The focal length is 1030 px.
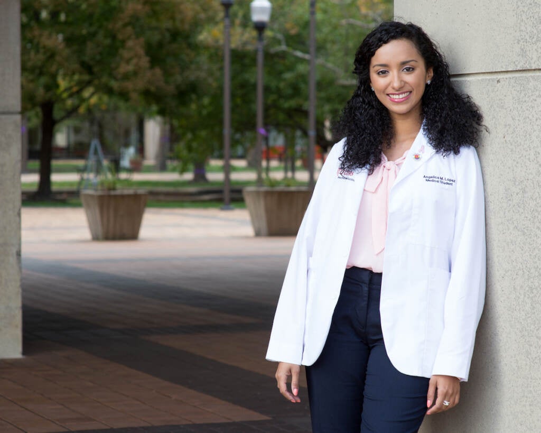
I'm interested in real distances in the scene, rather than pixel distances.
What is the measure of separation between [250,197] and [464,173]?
14450 mm

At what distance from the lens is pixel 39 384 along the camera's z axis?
6297 mm

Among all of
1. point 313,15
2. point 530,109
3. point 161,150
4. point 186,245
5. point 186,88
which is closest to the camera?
point 530,109

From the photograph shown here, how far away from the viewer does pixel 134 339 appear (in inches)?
311

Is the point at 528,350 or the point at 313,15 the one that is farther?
the point at 313,15

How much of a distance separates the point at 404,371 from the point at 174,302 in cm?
712

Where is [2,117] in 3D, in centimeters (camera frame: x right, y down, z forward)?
(-182, -67, 696)

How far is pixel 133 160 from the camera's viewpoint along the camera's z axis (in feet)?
177

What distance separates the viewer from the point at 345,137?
10.3ft

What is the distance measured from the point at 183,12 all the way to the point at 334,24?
13.4ft

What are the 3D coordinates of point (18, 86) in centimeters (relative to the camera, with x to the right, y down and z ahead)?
(-172, -88, 701)

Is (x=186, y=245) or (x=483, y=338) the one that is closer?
(x=483, y=338)

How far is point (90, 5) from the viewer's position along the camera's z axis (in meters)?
26.0

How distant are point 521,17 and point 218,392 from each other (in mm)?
3790

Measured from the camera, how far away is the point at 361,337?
9.78 feet

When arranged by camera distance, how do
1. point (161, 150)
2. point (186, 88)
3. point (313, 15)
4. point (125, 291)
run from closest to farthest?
point (125, 291) → point (313, 15) → point (186, 88) → point (161, 150)

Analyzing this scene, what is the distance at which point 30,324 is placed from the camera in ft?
27.9

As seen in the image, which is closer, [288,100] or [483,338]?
[483,338]

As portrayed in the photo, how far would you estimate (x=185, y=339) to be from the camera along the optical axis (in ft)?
25.9

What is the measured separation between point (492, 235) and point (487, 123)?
1.05 ft

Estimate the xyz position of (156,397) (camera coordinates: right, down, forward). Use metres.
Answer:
(-0.66, 1.05, 5.94)

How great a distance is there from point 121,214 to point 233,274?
484 centimetres

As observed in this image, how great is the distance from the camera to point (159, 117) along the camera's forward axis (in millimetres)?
59188
